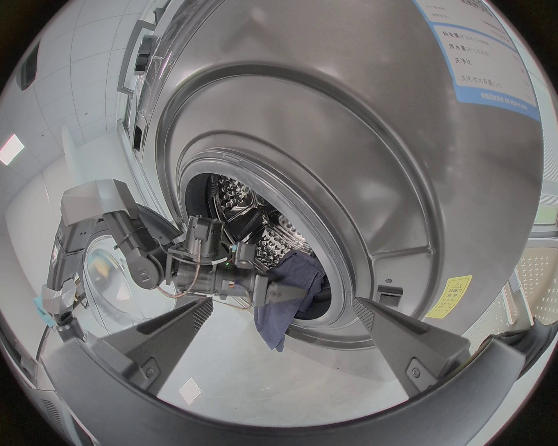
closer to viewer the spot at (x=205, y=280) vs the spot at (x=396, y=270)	spot at (x=396, y=270)
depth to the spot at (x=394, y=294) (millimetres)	100
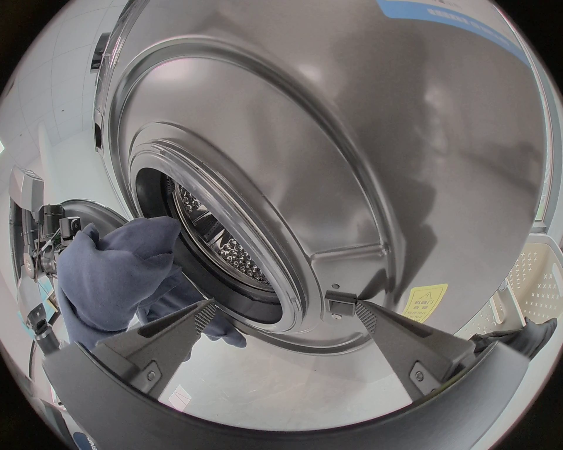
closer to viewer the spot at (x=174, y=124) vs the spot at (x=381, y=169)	spot at (x=381, y=169)
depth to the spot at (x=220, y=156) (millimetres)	75
